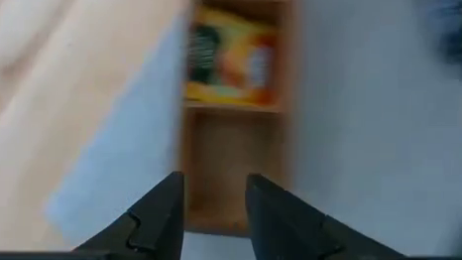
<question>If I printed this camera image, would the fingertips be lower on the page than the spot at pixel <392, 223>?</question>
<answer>No.</answer>
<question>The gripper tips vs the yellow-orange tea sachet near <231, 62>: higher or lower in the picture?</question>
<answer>The gripper tips are lower in the picture.</answer>
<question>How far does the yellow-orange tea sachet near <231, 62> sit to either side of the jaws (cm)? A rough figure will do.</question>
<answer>Estimate: 2 cm to the right.</answer>
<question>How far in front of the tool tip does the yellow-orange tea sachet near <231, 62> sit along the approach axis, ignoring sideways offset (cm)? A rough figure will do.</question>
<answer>Looks like 13 cm.</answer>
